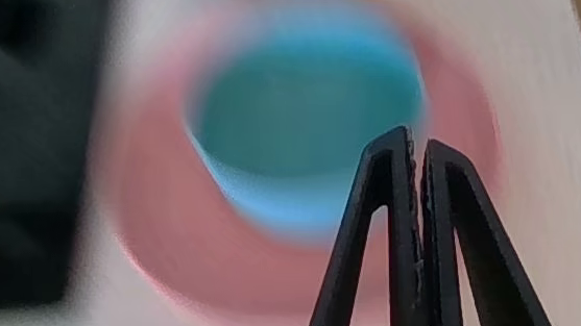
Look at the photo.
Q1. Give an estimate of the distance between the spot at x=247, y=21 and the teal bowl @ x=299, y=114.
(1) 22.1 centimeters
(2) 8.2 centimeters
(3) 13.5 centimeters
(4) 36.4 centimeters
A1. (2)

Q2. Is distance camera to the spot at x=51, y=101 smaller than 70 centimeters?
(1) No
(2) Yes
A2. (2)

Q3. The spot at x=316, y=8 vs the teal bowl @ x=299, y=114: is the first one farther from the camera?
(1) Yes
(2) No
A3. (1)

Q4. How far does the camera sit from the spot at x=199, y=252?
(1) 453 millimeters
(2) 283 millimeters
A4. (2)

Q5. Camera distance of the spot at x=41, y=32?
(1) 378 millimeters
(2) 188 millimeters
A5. (1)

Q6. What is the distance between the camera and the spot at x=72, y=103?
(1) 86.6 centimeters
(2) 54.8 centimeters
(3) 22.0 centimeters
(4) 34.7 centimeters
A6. (4)

